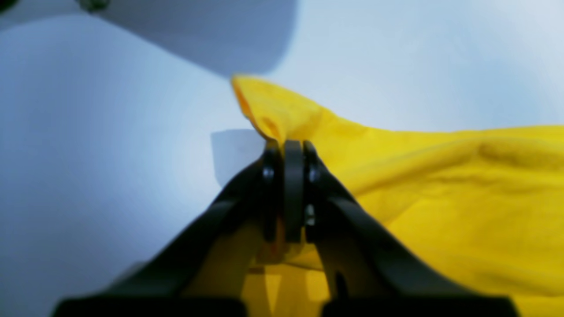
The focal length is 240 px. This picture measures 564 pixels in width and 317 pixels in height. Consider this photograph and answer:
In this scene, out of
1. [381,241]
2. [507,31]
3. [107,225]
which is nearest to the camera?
[381,241]

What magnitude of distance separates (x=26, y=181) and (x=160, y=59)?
14.1 cm

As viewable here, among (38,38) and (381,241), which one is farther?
(38,38)

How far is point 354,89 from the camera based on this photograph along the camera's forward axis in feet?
0.700

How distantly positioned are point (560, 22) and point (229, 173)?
38.6cm

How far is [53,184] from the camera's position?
17.8 centimetres

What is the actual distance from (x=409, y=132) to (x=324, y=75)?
0.288ft

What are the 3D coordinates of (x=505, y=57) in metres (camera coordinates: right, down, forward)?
(0.215, -0.102, 0.232)

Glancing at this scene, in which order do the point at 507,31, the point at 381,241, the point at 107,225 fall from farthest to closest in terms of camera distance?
the point at 507,31, the point at 107,225, the point at 381,241

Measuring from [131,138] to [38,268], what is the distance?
0.108 meters

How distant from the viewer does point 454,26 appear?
0.784 ft

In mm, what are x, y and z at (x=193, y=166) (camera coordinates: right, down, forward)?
(-74, 4, 188)

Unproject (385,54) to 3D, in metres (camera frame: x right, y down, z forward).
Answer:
(0.093, -0.101, 0.225)

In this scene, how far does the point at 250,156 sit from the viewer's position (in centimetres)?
19.2

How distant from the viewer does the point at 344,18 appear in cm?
23.7

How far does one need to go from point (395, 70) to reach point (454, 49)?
69 millimetres

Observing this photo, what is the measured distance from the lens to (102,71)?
21.0 cm

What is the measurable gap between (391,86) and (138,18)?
24.6cm

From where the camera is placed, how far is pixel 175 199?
18.0cm

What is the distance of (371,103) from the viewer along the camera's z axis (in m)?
0.210

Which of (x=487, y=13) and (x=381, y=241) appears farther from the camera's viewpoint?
(x=487, y=13)

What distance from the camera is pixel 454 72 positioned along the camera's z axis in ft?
0.731
